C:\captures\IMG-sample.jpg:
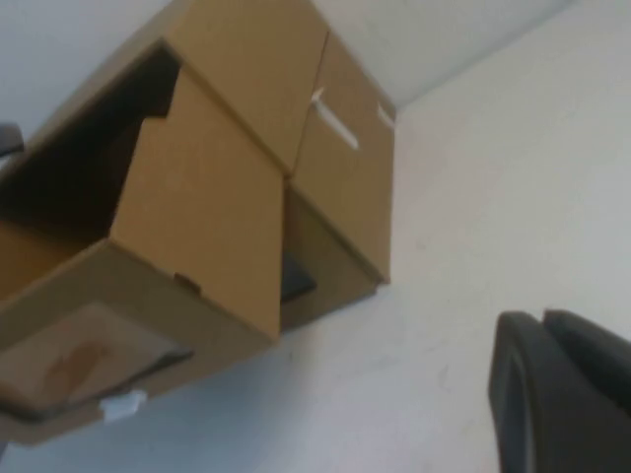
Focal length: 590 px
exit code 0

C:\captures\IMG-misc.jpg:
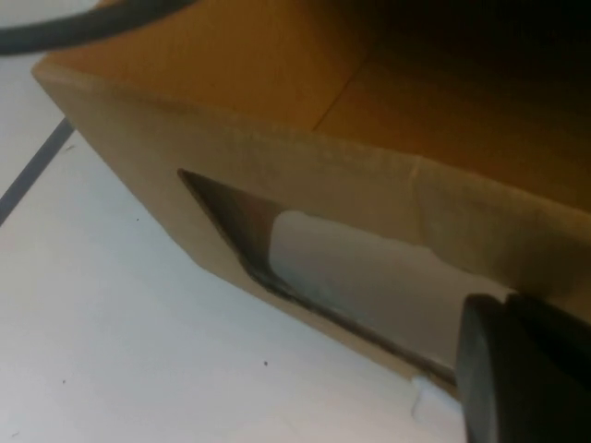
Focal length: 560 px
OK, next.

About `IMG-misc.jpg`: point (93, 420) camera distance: 0.437 metres.
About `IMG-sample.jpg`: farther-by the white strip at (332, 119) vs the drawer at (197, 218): 0.231 metres.
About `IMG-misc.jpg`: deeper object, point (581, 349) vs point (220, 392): Point (220, 392).
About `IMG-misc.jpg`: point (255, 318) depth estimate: 0.447 metres.
